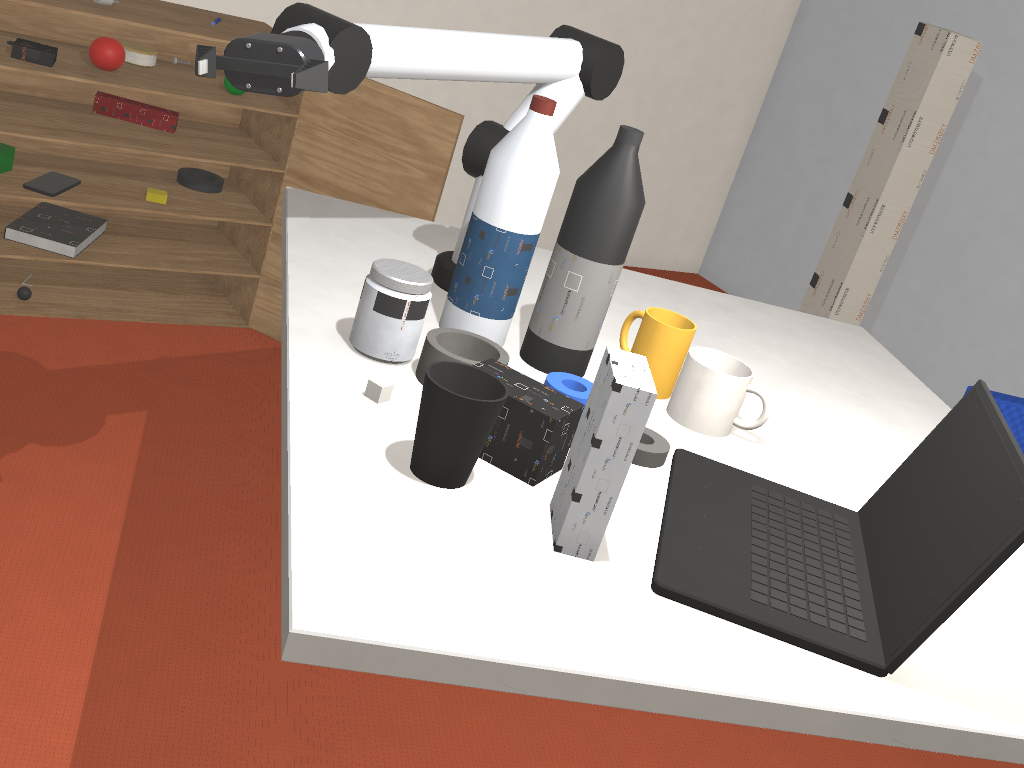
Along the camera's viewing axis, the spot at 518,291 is 1.54 m out.
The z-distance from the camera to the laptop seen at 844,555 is 1.28 m.
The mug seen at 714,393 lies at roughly 1.48 m from the camera.
